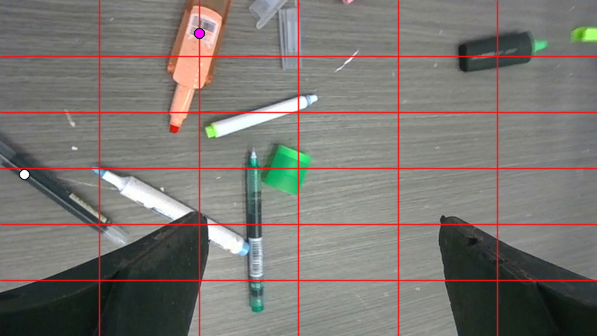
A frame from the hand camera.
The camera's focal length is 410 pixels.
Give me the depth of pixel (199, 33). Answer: 246 millimeters
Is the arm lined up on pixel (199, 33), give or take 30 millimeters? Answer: no
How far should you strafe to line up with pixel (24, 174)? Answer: 169 millimeters to the left
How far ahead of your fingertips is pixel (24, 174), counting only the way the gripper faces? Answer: 63 millimeters
